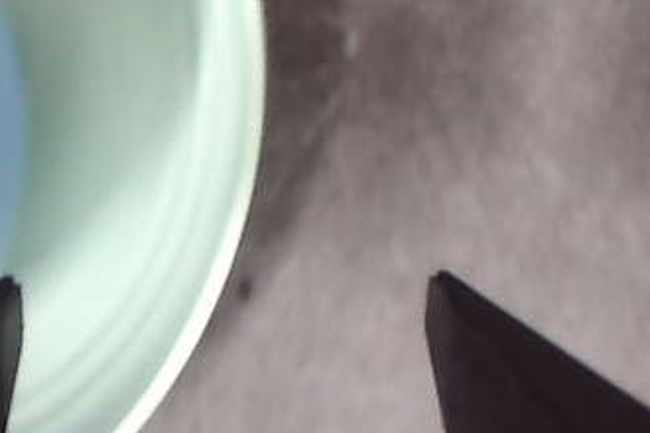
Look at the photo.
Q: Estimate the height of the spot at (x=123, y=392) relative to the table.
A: ~0.019 m
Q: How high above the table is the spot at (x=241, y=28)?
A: ~0.023 m
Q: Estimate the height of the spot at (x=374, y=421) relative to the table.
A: ~0.000 m
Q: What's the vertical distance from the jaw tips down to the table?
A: ~0.065 m
